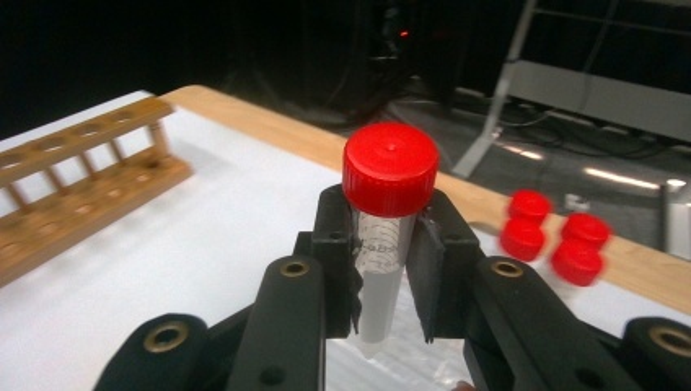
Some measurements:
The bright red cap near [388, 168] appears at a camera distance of 0.07 m.
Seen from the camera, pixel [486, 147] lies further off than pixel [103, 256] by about 1.28 m.
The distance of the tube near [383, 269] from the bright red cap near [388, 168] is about 0.03 m.
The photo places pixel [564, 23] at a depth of 1.55 m.
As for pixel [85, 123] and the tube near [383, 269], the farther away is pixel [85, 123].
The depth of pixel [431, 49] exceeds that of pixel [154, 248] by 1.50 m.
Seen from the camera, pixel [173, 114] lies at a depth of 0.51 m.
